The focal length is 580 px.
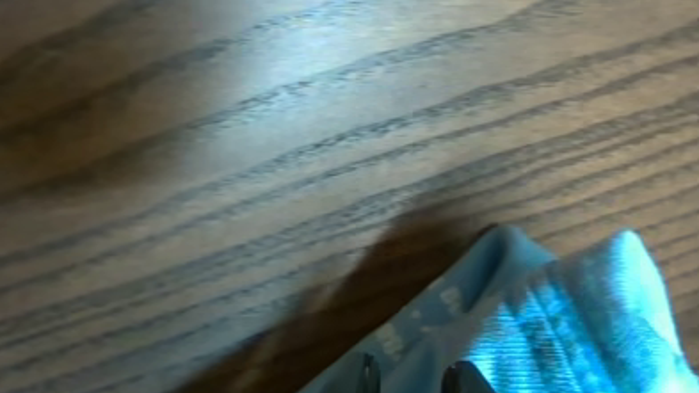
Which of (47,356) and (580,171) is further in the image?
(580,171)

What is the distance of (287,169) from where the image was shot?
0.443 ft

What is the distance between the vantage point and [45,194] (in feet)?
0.41

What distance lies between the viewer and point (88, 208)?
12.7cm

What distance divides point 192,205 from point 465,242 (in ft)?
0.22

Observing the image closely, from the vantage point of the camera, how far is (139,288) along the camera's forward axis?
13.3 cm

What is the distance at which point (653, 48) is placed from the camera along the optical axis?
0.15 meters

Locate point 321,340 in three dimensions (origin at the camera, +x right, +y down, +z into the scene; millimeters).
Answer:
(-7, 36, 147)

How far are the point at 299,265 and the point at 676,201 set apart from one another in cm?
11.6

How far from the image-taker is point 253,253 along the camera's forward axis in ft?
0.45

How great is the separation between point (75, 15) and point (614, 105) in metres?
0.13

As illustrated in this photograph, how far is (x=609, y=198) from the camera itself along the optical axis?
0.16 meters

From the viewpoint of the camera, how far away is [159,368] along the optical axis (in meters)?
0.14

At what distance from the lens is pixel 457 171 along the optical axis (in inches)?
5.75

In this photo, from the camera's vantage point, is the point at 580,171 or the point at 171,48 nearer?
the point at 171,48

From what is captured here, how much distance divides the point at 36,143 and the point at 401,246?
0.271 feet

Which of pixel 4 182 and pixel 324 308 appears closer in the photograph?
pixel 4 182

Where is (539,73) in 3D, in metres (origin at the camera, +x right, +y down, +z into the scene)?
(0.050, -0.032, 0.146)

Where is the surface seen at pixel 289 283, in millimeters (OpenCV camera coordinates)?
(-14, 21, 141)

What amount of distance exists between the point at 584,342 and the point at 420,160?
2.46 inches

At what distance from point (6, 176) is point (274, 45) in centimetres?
5.9
